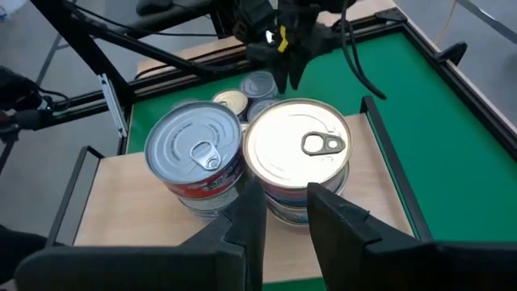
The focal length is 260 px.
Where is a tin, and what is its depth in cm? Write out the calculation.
Pixel: (195, 160)
Opposite edges: (165, 183), (233, 114)
Span in the image = sqrt((233 - 165)^2 + (183 - 114)^2) = 97 px
True span: about 8.2 cm
Depth = focal length * true span / span in the image = 260 * 8.2 / 97 = 22.0 cm
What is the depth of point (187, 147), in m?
0.224
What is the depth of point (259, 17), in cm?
54.3
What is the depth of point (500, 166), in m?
0.440
